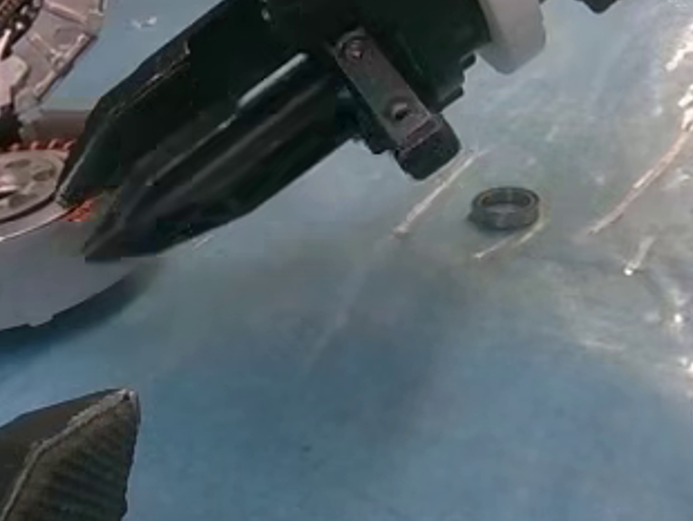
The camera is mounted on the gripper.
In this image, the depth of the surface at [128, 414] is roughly 0.100 metres.
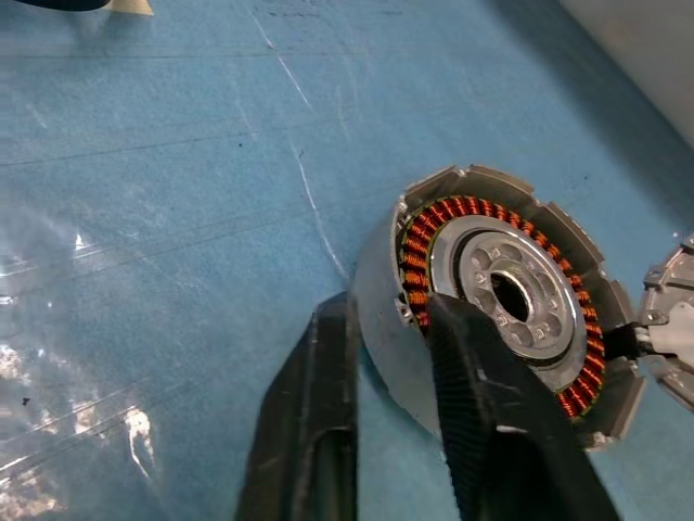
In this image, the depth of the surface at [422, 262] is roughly 0.120 metres.
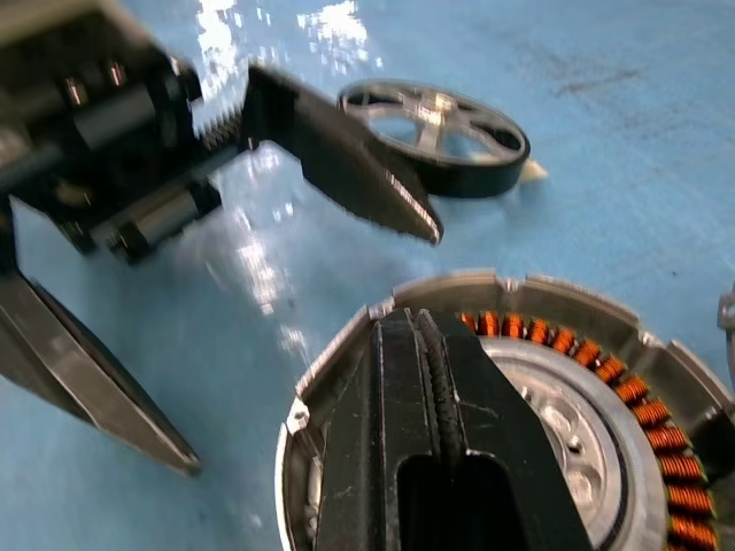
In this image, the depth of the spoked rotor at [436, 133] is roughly 0.186 metres.
